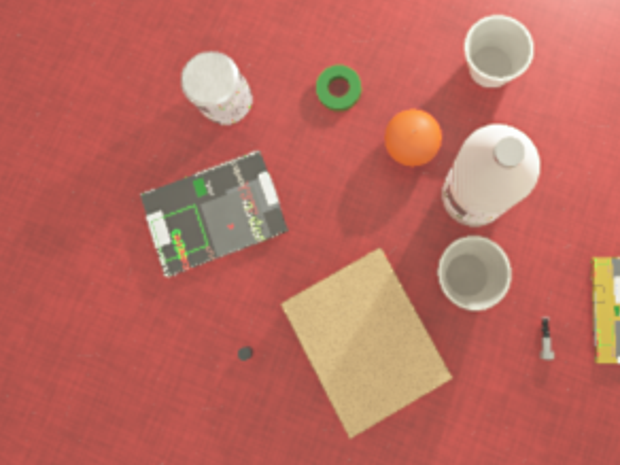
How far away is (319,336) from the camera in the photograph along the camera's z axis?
0.951 m

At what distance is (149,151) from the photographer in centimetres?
106.3

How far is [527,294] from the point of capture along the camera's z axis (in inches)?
39.07

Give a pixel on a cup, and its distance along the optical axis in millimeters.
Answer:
[474, 272], 998 millimeters

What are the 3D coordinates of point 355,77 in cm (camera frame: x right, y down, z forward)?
(6.3, -21.8, 102.3)

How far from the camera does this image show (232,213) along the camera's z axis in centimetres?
102.4

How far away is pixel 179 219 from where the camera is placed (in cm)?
103.1

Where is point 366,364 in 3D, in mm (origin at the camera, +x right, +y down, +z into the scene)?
(71, 160, 942)

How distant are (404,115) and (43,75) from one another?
1.737 ft

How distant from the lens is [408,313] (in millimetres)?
941

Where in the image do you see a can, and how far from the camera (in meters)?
(215, 88), 0.947 meters

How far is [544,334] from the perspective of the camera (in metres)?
0.974

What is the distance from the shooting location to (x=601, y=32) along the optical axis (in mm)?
1011
